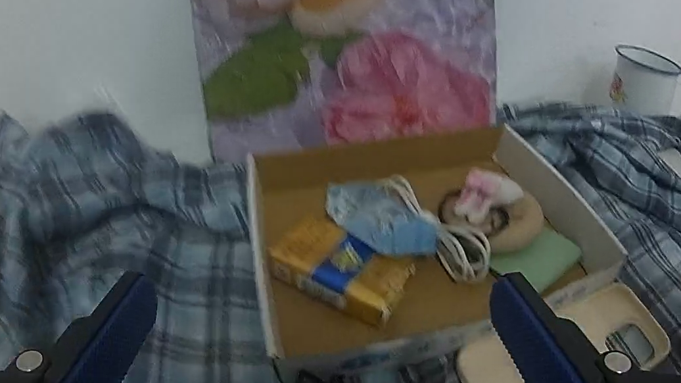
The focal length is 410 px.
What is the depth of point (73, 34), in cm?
35.0
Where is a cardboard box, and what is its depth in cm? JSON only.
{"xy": [439, 315], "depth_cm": 23.6}
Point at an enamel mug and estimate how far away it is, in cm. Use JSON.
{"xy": [643, 83], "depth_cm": 38.0}
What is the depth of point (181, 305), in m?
0.248
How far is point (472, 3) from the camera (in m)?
0.360
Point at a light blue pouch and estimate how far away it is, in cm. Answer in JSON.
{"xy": [365, 211], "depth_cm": 26.8}
